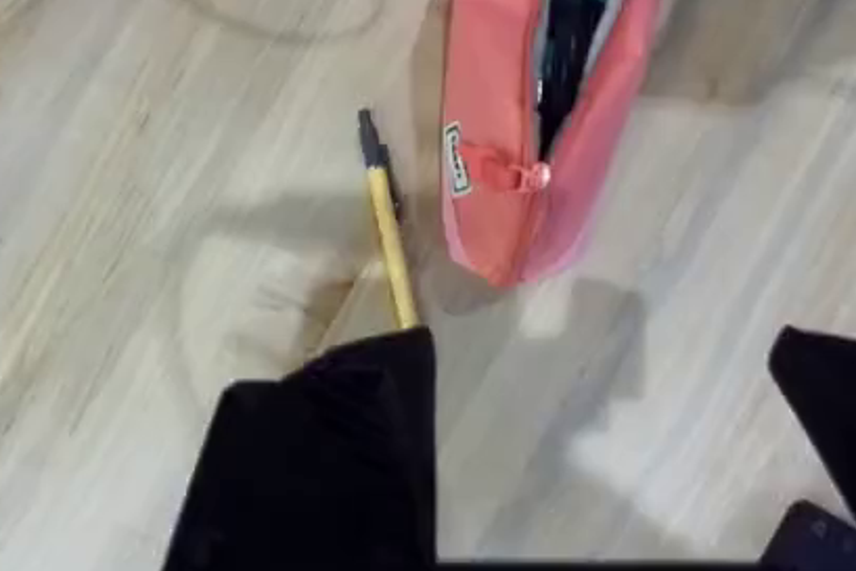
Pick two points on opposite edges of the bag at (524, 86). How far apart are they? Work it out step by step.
True size ≈ 9.3 cm
Opposite edges: (446, 73), (629, 105)
Apparent size = √((629 - 446)² + (105 - 73)²) = 186 px
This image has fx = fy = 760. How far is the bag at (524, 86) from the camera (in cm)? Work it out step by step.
Depth = focal length × true size / apparent size = 760 × 9.3 / 186 = 38.0 cm
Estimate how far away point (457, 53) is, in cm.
38.3
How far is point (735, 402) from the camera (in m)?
0.45
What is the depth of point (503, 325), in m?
0.44
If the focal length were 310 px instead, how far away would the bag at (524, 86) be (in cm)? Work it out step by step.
Depth = focal length × true size / apparent size = 310 × 9.3 / 186 = 15.5 cm
